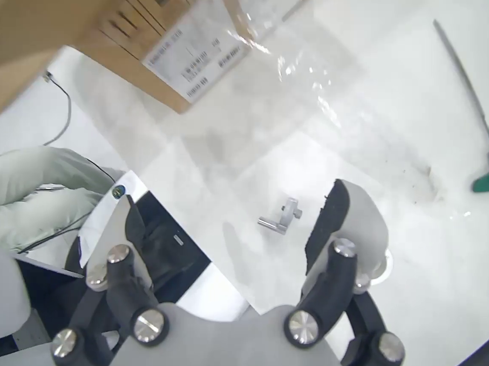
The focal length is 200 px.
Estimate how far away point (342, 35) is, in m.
0.225
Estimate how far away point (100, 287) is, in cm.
7.8
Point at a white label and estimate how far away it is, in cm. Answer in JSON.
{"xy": [202, 45], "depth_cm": 21.8}
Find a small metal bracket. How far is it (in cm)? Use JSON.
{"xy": [291, 210], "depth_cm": 23.8}
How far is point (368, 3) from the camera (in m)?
0.215
